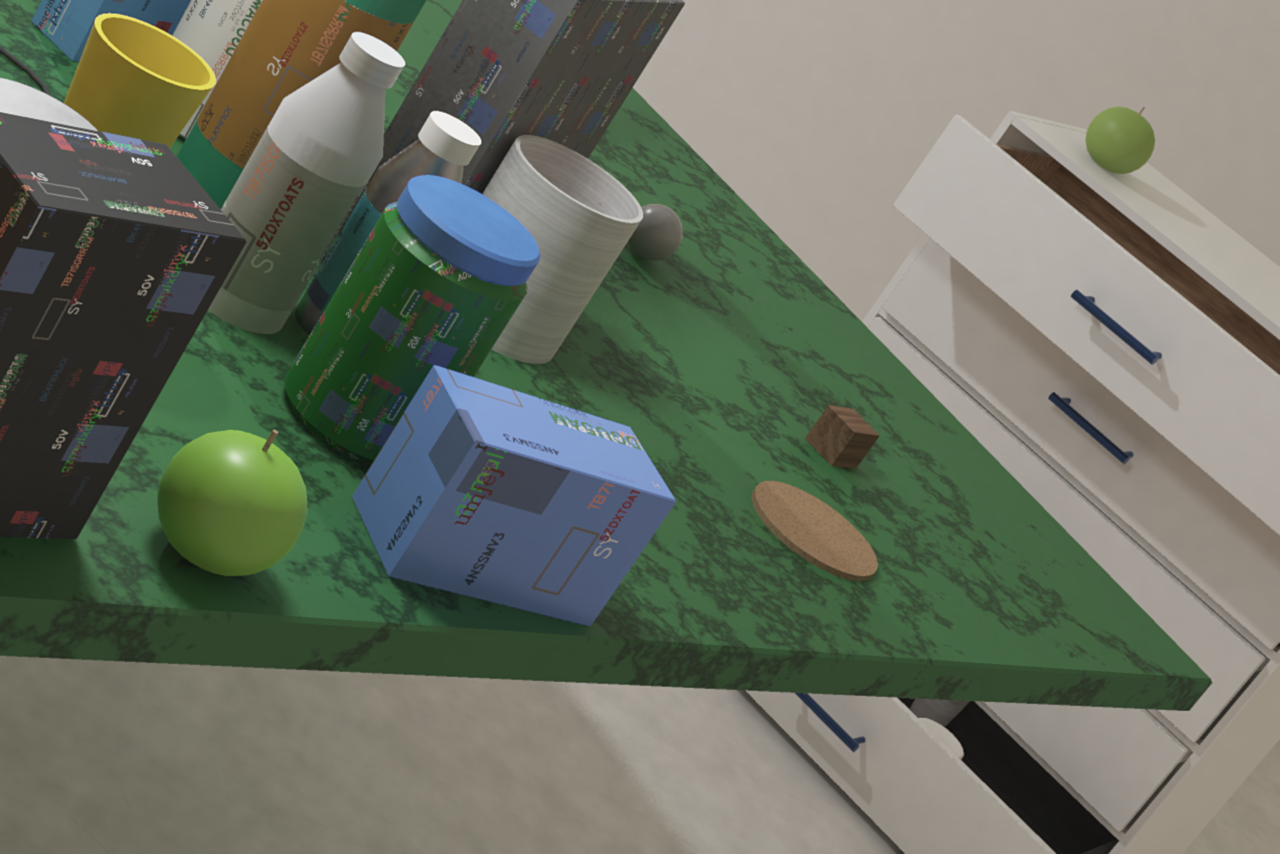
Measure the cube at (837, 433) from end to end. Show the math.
Actual span ≈ 3.8 cm
Edges: (818, 420), (865, 454)
Span in the image = sqrt((865 - 818)^2 + (454 - 420)^2) = 58 px
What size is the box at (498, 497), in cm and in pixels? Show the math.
Actual span ≈ 13.5 cm
Edges: (375, 459), (645, 544)
Span in the image = sqrt((645 - 375)^2 + (544 - 459)^2) = 283 px
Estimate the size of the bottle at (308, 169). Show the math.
Actual span ≈ 16.4 cm
Edges: (222, 319), (382, 42)
Span in the image = sqrt((382 - 222)^2 + (319 - 42)^2) = 320 px
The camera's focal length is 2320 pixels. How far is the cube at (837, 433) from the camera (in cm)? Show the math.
Distance = focal length * actual span / span in the image = 2320 * 3.8 / 58 = 152.0 cm
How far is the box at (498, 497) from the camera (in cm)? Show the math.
Distance = focal length * actual span / span in the image = 2320 * 13.5 / 283 = 110.7 cm
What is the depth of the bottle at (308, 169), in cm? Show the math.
Distance = focal length * actual span / span in the image = 2320 * 16.4 / 320 = 118.9 cm
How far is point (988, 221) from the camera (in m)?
2.59
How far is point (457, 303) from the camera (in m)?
1.10
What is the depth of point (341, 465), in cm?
112.8
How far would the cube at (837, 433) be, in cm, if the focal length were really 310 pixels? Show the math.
Distance = focal length * actual span / span in the image = 310 * 3.8 / 58 = 20.3 cm
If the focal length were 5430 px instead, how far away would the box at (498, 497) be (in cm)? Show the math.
Distance = focal length * actual span / span in the image = 5430 * 13.5 / 283 = 259.0 cm
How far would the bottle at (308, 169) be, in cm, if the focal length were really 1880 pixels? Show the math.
Distance = focal length * actual span / span in the image = 1880 * 16.4 / 320 = 96.3 cm
